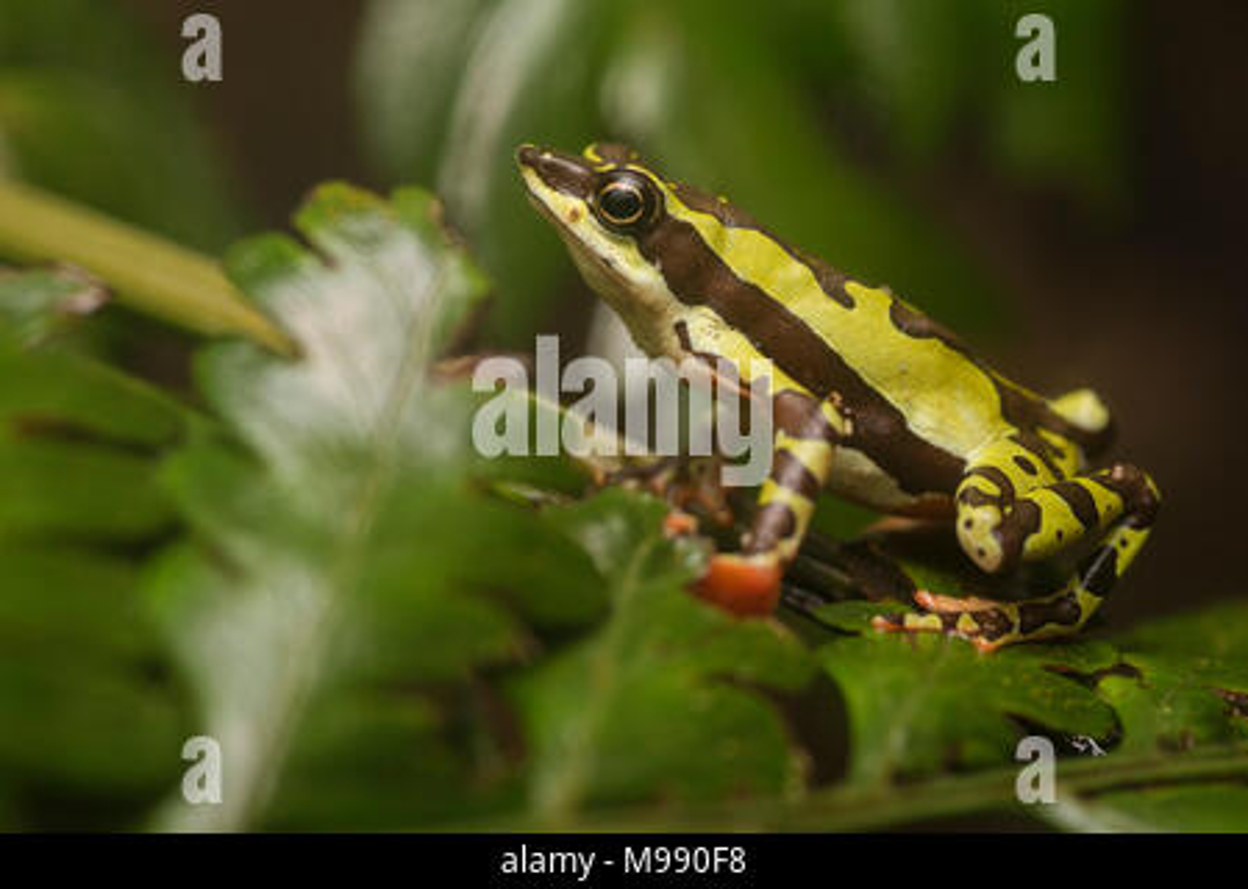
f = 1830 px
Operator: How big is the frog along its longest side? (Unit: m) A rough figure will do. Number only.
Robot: 0.04
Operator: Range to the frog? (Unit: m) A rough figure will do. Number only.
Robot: 0.10
